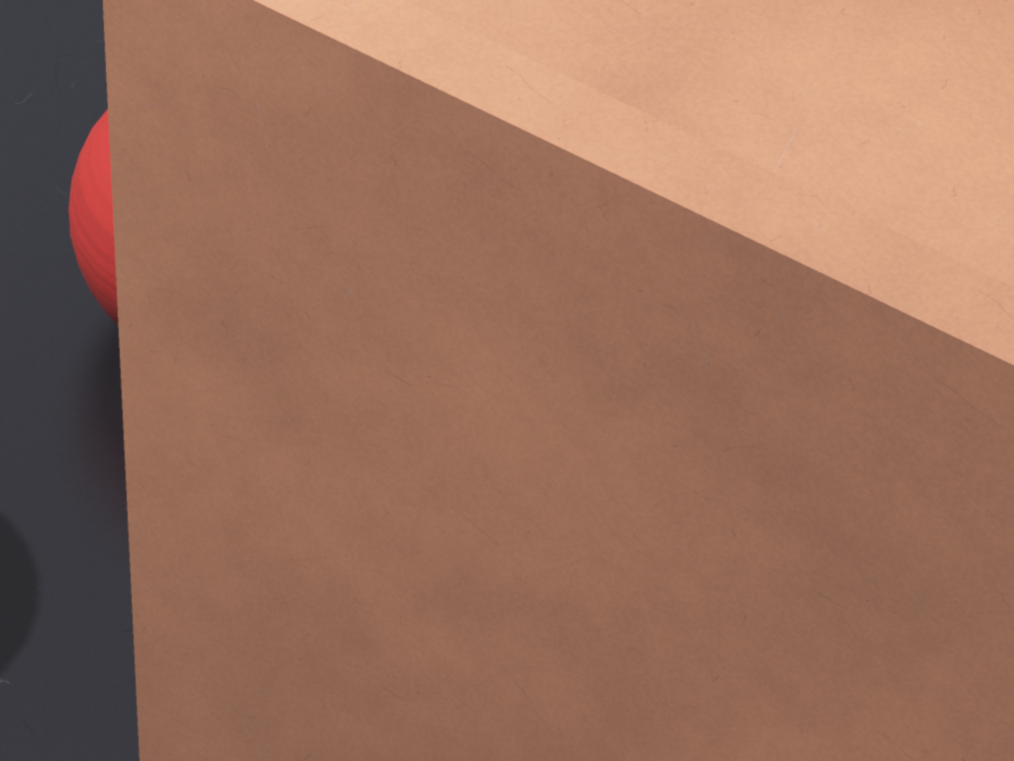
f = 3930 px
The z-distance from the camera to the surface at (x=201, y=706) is 708 millimetres.
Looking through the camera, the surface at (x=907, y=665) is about 584 millimetres away.
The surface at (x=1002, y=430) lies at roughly 540 millimetres from the camera.
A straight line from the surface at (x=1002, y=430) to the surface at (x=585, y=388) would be 74 millimetres long.
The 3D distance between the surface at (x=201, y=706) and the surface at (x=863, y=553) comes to 175 millimetres.
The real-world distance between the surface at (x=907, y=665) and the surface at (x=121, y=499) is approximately 386 millimetres.
